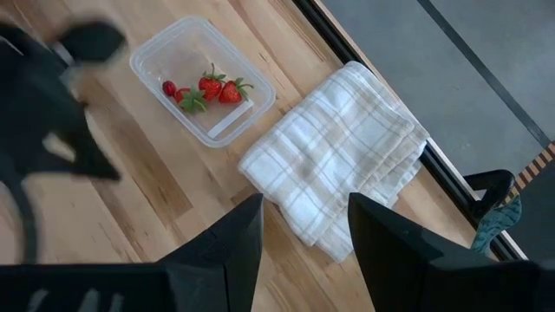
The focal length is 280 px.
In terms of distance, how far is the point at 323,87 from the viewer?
1.384ft

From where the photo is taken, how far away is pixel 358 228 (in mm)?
93

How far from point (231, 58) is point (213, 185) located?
0.581ft

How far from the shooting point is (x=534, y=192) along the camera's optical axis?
56.63 inches

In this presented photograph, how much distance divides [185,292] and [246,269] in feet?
0.128

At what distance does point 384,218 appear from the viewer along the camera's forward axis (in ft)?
0.266

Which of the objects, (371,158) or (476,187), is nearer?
(371,158)

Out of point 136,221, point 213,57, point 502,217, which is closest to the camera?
point 502,217

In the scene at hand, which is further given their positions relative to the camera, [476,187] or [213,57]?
[476,187]

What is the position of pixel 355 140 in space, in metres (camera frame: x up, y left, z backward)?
(0.024, -0.104, -0.410)

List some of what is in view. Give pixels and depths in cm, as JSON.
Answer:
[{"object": "towel", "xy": [334, 169], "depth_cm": 39.4}, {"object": "tupperware", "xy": [169, 52], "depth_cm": 40.5}]

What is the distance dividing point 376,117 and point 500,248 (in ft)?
0.895

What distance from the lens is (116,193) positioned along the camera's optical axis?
1.194ft

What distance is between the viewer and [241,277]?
71mm

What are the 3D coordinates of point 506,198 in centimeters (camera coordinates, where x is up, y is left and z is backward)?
(-6.2, -32.9, -41.2)

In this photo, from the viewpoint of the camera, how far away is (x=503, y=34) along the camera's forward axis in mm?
1711

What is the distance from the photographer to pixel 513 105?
1.593 m

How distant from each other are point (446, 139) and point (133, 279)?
5.459 feet
